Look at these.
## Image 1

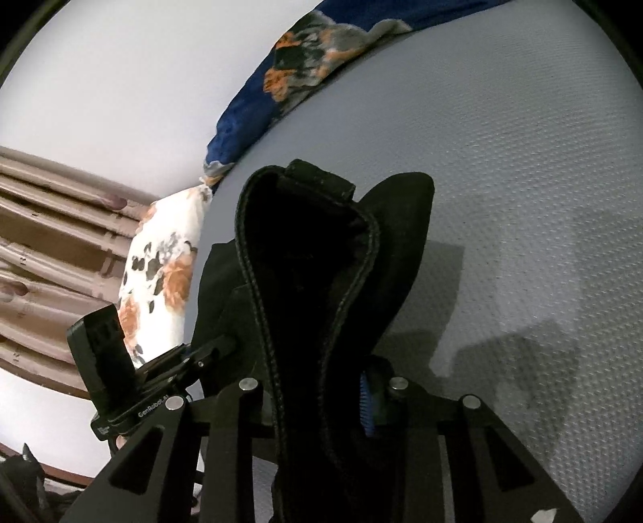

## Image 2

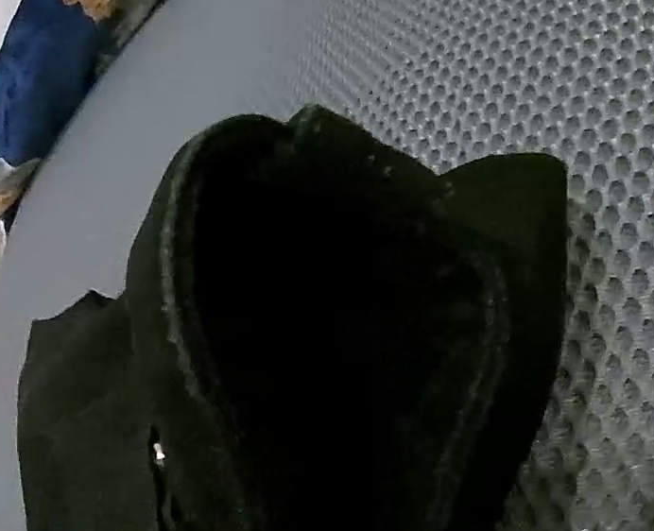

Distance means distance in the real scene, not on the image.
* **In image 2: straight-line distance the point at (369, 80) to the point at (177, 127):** 6.3 inches
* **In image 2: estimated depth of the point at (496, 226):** 4.8 inches
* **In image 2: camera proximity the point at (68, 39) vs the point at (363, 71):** the point at (363, 71)
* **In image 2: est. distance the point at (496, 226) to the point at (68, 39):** 19.7 inches
